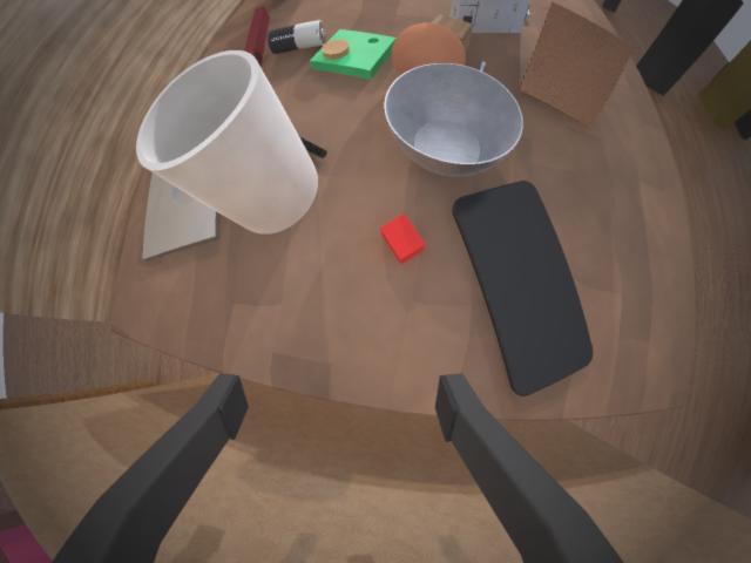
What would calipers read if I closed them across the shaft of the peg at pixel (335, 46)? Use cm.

2.8 centimetres

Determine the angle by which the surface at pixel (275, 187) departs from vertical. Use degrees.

1°

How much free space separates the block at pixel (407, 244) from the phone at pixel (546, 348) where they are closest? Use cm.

3.1 centimetres

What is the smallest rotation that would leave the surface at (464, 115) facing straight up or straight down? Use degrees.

56°

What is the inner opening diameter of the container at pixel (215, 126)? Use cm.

7.7 centimetres

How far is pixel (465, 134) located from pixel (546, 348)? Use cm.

18.6 centimetres

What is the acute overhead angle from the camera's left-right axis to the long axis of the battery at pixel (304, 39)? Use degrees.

2°

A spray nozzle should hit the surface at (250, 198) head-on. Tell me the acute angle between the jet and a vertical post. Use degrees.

89°

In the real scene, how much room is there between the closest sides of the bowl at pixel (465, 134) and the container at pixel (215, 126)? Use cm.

6.2 centimetres

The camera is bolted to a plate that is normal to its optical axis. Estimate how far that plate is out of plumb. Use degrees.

80°

